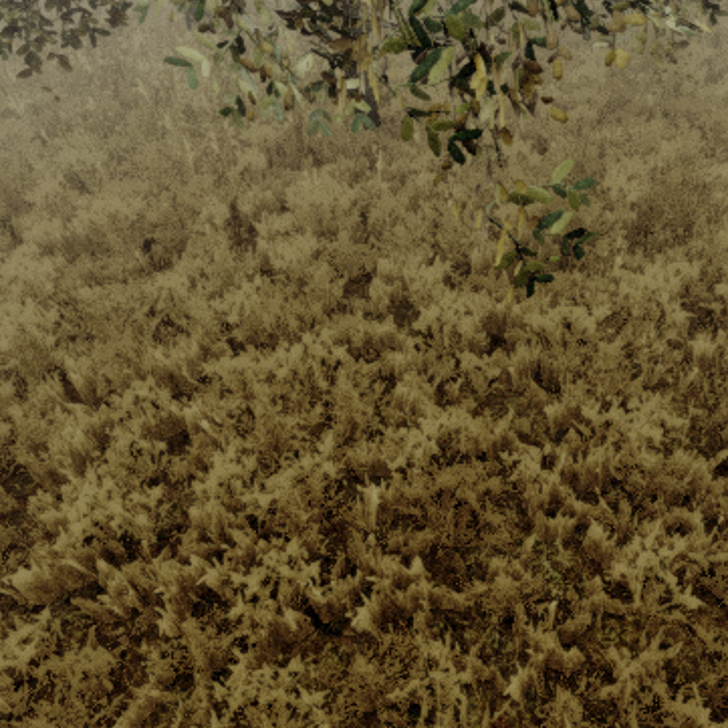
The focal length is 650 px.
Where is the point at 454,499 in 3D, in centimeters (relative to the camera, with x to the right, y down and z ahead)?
(57, 84, 392)

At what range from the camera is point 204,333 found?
594 cm

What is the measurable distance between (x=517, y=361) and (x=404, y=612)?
2.16m

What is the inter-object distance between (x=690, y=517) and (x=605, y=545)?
1.92 feet

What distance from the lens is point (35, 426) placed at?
517 cm

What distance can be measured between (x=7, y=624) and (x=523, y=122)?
24.4ft

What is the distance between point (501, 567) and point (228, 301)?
3375 millimetres

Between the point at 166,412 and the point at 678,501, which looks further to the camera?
the point at 166,412

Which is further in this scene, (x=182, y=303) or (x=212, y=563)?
(x=182, y=303)

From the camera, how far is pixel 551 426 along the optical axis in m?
4.63

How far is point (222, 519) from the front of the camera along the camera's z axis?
13.8 ft

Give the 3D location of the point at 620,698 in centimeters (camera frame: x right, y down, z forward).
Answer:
(129, 168, 305)

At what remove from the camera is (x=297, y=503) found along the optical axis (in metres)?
4.22

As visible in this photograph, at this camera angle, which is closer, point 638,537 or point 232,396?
point 638,537

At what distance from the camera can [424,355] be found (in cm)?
550

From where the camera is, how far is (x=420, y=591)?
3.69 metres

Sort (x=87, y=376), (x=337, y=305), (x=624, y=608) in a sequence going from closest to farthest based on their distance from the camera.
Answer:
(x=624, y=608) → (x=87, y=376) → (x=337, y=305)

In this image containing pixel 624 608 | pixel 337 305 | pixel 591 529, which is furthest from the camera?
pixel 337 305

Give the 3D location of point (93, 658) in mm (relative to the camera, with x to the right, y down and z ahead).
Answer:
(-1442, 1597, 3558)

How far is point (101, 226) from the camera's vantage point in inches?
281

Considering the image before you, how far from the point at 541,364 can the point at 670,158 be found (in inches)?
138

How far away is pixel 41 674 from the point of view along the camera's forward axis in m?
3.73

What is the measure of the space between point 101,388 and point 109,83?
7421 mm
